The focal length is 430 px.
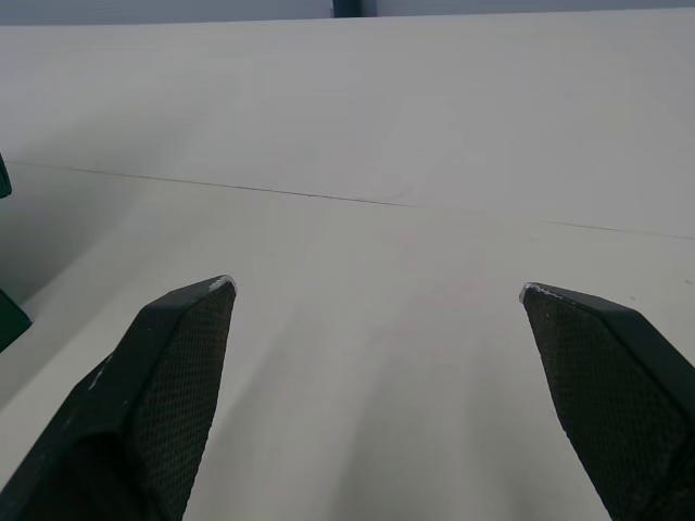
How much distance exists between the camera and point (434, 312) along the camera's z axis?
16.2 centimetres

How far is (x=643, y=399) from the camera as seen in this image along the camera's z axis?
63mm

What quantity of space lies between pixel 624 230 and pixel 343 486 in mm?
162

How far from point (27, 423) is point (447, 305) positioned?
0.156m

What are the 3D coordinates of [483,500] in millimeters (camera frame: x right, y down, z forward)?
(34, 61, 107)

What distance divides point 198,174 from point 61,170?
0.352 feet

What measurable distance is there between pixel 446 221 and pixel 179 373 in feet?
0.517

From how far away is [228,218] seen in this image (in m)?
0.222

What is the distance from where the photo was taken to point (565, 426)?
84 mm

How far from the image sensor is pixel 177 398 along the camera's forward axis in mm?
68

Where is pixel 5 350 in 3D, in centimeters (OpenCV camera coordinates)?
(-14.2, 3.7, 17.3)

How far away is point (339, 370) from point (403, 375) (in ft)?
0.073

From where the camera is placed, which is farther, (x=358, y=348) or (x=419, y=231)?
(x=419, y=231)

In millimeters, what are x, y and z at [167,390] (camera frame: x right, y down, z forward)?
(-28, 20, 64)

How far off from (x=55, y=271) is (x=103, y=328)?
0.058 meters

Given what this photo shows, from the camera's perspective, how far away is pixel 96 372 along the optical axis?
0.061 m

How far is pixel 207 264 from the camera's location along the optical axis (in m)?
0.198

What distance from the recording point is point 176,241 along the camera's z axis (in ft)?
0.701

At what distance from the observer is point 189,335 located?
0.239 ft

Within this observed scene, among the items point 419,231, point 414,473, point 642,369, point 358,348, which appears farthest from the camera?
point 419,231

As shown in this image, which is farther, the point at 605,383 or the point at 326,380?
the point at 326,380

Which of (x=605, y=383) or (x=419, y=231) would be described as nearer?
(x=605, y=383)

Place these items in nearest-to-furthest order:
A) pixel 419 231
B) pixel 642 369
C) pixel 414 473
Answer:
pixel 642 369, pixel 414 473, pixel 419 231
